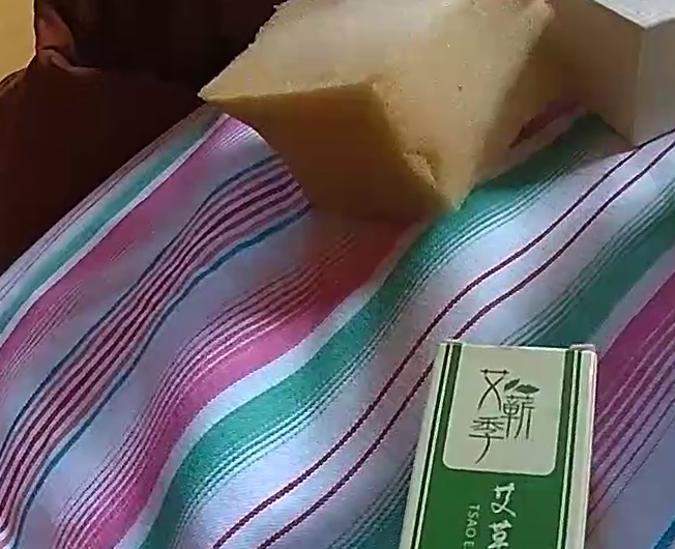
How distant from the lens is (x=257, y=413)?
162mm

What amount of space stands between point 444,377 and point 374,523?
0.143ft

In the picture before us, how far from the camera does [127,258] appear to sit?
8.96 inches

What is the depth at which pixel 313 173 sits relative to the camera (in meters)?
0.191

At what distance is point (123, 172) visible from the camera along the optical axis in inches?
10.76

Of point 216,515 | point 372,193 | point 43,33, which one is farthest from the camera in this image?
point 43,33

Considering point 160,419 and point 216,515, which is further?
point 160,419

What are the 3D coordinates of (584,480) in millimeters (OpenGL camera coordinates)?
(41, -33, -95)

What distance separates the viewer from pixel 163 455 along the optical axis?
0.161 meters

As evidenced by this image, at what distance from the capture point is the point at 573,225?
0.588 ft

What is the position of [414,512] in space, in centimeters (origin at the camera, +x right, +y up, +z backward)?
(1.3, -4.0, -10.2)

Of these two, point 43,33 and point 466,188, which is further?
point 43,33

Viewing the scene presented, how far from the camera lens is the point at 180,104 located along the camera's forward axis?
29.6cm

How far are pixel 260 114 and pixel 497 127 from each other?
6.9 cm

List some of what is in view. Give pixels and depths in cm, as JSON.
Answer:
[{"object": "yellow sponge", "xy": [389, 74], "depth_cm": 15.2}, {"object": "striped tablecloth", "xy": [193, 446], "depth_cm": 15.7}, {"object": "green-and-white essential-oil box", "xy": [493, 540], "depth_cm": 9.4}]

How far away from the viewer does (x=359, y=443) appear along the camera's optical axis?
0.493ft

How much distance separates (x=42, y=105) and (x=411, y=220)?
0.713 ft

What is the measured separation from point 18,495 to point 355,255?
0.132 metres
